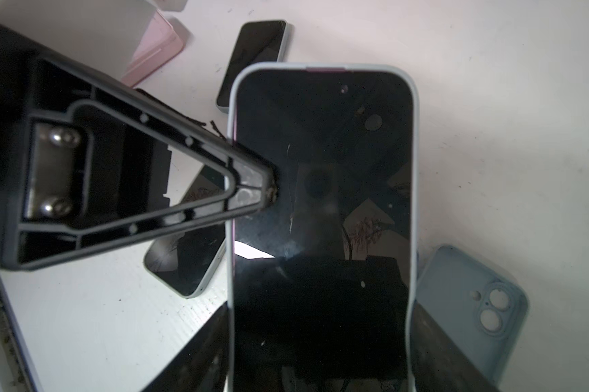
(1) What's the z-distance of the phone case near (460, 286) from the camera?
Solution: About 19.4 cm from the camera.
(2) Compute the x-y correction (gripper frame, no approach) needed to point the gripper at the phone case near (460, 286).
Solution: Shift 11.8 cm to the right and 7.0 cm down.
